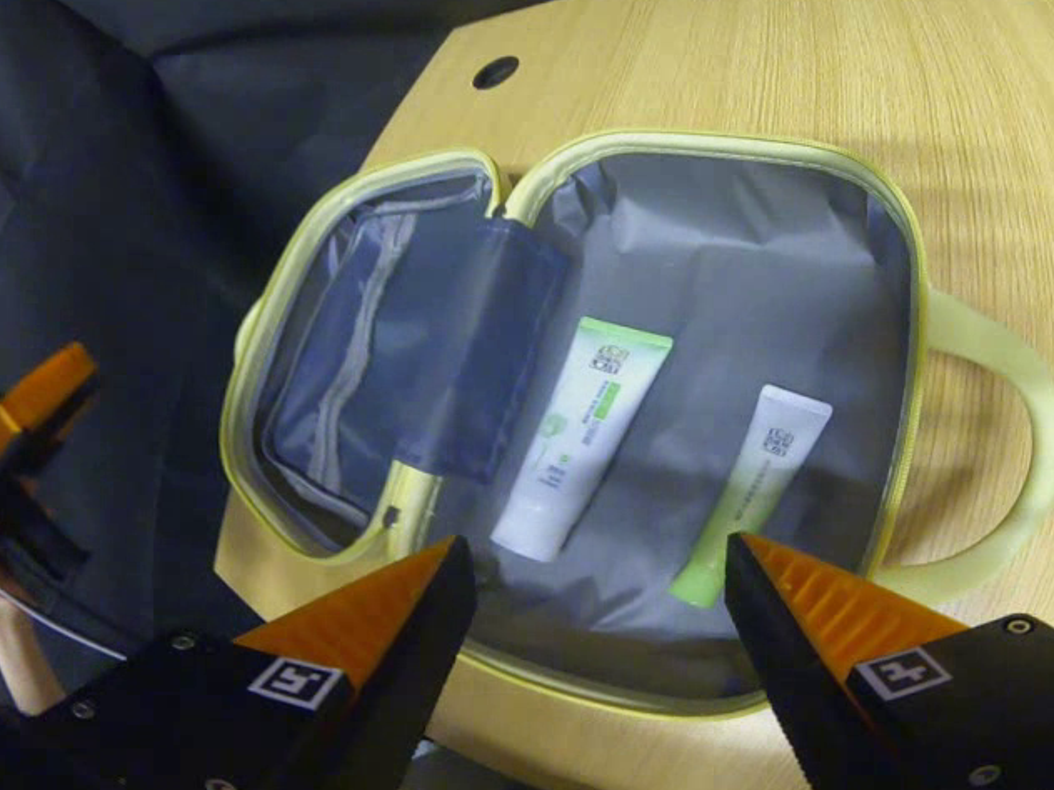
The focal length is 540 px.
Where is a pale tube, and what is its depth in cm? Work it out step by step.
Location: (614, 355)
Edges: (539, 423), (613, 454)
Size in the image = √((613 − 539)² + (454 − 423)²) = 80 px
Physical size ≈ 4.2 cm
Depth = focal length × physical size ÷ size in the image = 540 × 4.2 ÷ 80 = 28.4 cm
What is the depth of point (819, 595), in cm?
10.4
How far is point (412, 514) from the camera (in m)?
0.25
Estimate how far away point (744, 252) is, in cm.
30.3
